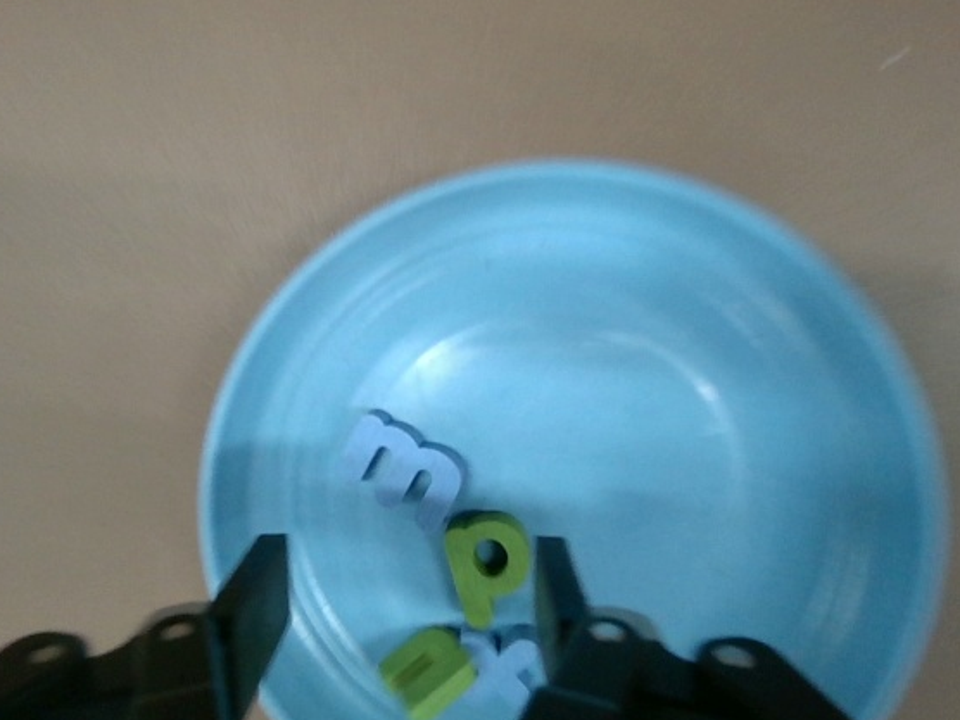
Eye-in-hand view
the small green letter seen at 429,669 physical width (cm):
2.3
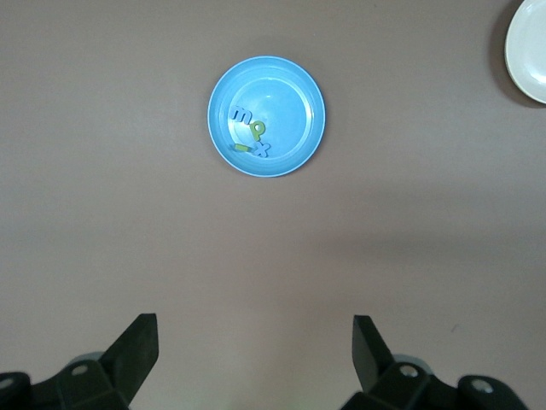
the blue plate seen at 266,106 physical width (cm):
19.7
